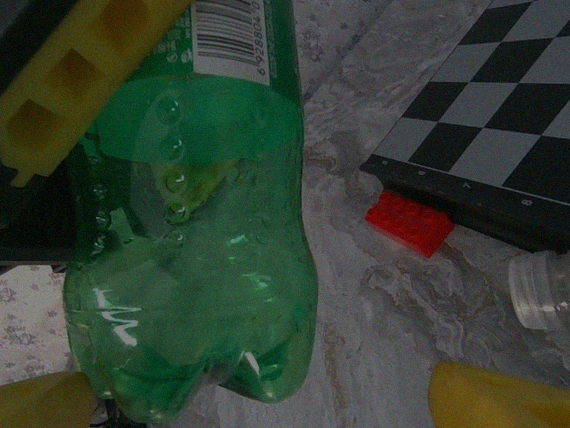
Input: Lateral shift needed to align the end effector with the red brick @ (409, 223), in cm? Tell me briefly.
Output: Looks like 11.8cm right.
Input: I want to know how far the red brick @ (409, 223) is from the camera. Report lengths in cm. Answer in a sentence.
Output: It's about 29.6cm away.
